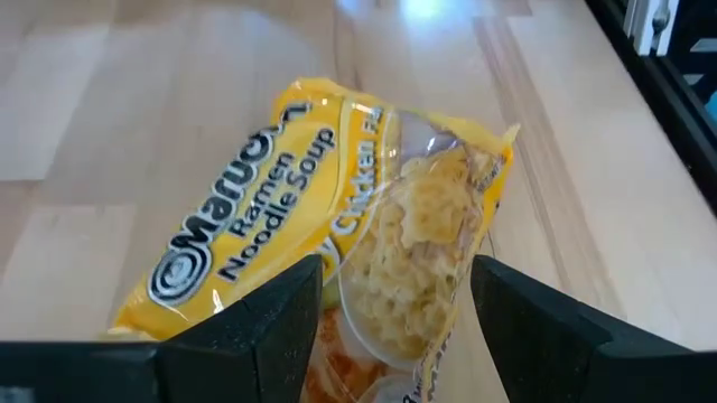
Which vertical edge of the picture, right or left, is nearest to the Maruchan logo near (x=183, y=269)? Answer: left
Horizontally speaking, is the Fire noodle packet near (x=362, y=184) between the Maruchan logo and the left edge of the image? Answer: no
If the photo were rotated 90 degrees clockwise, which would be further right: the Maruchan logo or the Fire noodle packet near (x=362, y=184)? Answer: the Fire noodle packet
